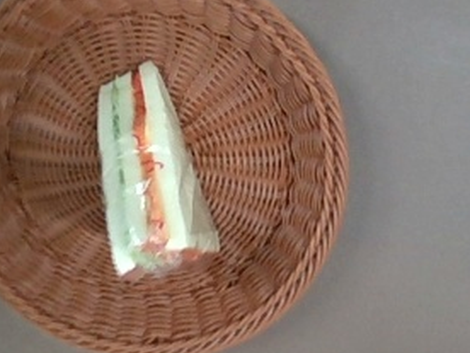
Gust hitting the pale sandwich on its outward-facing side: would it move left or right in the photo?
Right.
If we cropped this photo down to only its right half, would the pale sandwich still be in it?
No.
